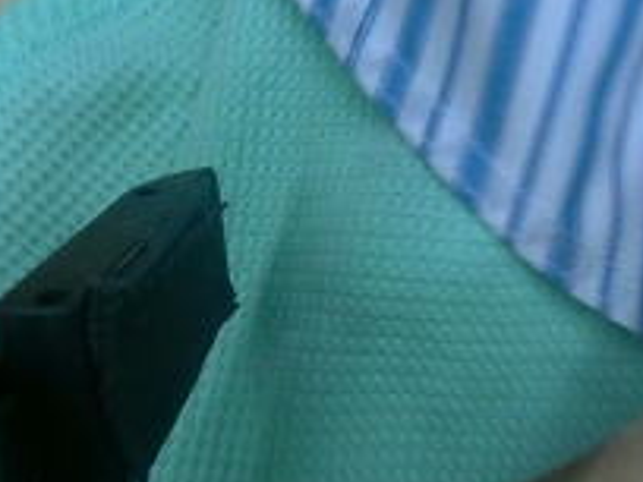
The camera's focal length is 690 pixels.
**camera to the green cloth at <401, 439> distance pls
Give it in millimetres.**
103 mm

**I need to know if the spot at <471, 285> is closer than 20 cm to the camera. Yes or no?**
Yes

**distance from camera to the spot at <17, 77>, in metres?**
0.125 m

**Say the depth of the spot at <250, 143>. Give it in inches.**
4.7 in

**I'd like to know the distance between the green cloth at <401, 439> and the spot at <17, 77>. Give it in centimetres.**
8.8 cm

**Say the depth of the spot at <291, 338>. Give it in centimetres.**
11.1 cm

